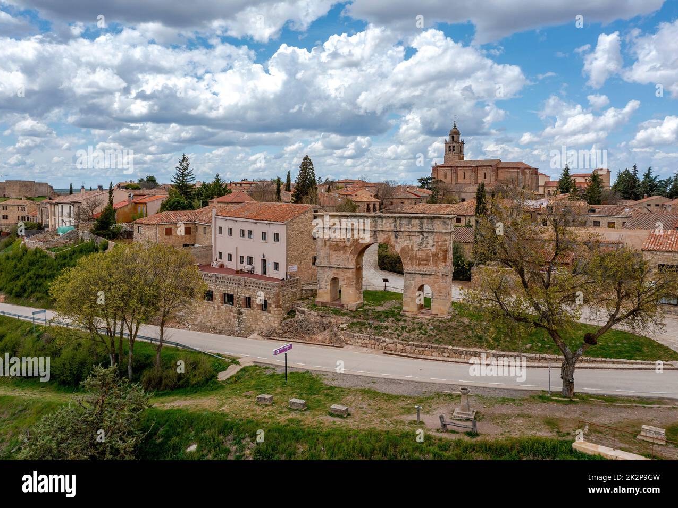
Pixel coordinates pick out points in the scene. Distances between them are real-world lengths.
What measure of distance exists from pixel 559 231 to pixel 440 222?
1139 centimetres

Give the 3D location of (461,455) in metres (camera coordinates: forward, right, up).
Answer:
(16.02, 4.03, -6.60)

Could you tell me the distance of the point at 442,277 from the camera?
3135cm

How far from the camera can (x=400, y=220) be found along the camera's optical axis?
3267 cm

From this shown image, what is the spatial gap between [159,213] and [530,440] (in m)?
43.7

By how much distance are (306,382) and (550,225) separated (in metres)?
13.8

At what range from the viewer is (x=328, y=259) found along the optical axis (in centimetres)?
3491

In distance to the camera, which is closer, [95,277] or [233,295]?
[95,277]

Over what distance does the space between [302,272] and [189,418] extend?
19009mm

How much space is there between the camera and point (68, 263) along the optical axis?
160 feet

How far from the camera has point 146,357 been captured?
99.0ft

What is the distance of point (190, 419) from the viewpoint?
20.9m

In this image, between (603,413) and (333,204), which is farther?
(333,204)

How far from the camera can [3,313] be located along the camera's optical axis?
41576 mm

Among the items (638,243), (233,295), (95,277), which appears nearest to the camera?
(95,277)

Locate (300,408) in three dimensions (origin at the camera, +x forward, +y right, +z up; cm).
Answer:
(2054, -161, -651)

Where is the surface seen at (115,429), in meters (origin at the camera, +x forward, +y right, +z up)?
(18.67, -8.53, -6.70)

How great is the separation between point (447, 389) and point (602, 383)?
23.5 feet

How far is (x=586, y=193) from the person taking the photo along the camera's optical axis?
7723 cm

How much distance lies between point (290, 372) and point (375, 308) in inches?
385

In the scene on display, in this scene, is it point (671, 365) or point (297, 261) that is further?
point (297, 261)

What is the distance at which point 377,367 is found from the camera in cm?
2654

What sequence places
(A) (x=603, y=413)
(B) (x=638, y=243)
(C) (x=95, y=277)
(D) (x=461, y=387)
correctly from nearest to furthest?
(A) (x=603, y=413) → (D) (x=461, y=387) → (C) (x=95, y=277) → (B) (x=638, y=243)
